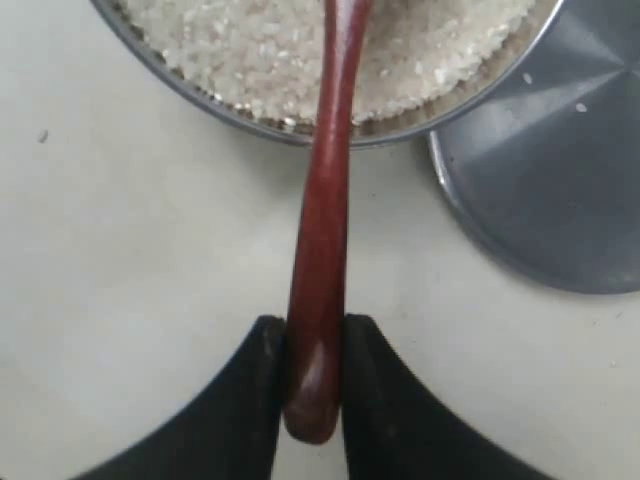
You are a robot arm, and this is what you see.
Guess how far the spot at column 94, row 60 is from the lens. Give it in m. 0.171 m
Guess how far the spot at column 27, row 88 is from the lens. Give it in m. 0.169 m
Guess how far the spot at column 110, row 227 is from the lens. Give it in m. 0.187 m
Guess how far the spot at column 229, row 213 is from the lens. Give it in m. 0.196 m
